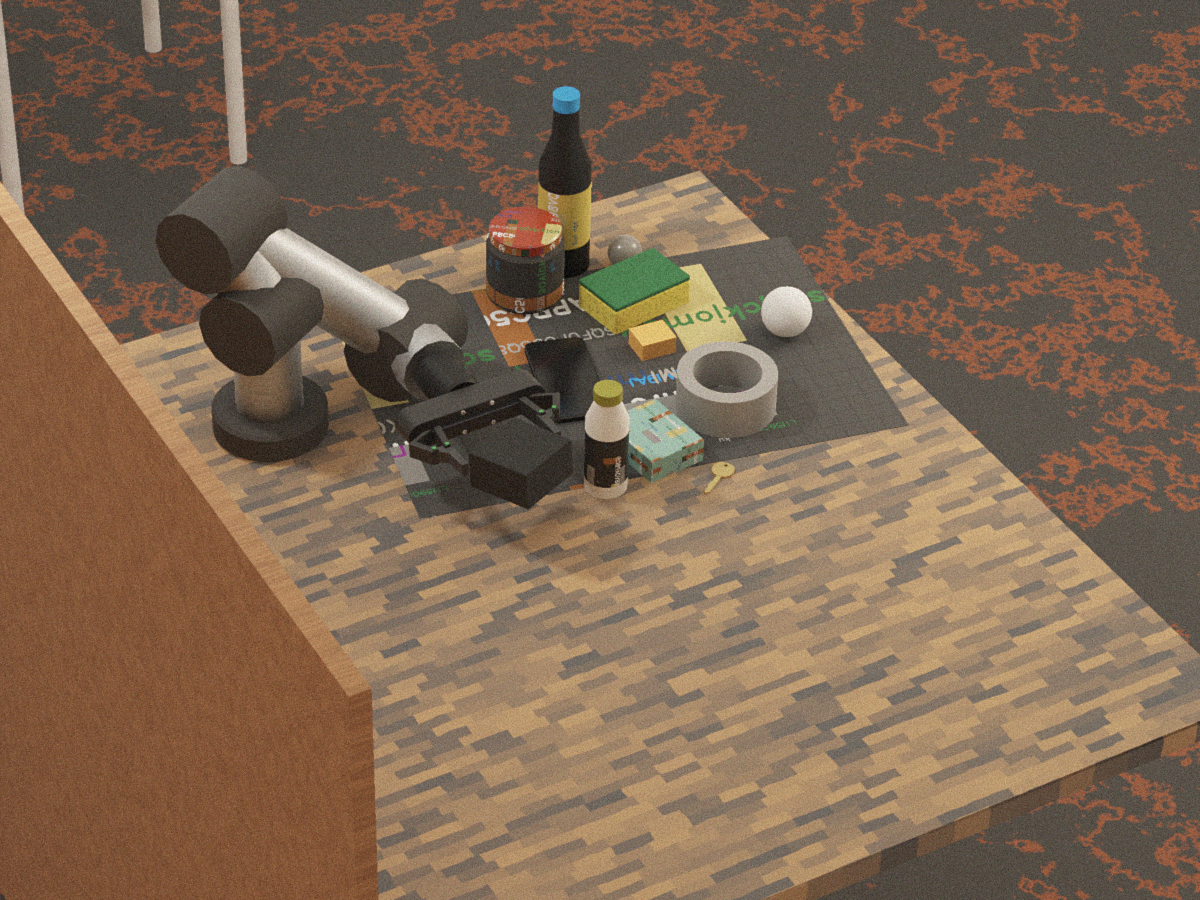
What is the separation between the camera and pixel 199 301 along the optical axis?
193.77 inches

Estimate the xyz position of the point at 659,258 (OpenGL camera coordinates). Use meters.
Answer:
(0.068, 0.219, -3.664)

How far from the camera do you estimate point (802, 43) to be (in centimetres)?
554.6

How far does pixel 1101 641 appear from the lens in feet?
10.59

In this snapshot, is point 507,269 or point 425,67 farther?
point 425,67

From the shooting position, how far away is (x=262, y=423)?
3.42 metres

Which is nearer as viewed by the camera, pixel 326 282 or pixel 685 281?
pixel 326 282

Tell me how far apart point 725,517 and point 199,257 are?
0.61m

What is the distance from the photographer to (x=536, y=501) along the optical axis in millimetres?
3265

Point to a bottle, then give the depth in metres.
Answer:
[568,180], 3.611 metres

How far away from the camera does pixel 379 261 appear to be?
5014 mm

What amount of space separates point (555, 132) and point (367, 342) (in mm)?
352

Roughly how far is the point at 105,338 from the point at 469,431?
1.979ft

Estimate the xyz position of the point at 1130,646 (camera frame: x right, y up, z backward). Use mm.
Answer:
(532, -197, -3222)

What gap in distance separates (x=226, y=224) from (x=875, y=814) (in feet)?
2.94

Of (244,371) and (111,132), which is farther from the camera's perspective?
(111,132)

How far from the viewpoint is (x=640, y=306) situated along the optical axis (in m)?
3.61

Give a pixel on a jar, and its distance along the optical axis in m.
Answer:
(525,260), 3.588 m

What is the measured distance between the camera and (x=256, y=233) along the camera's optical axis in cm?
330.8
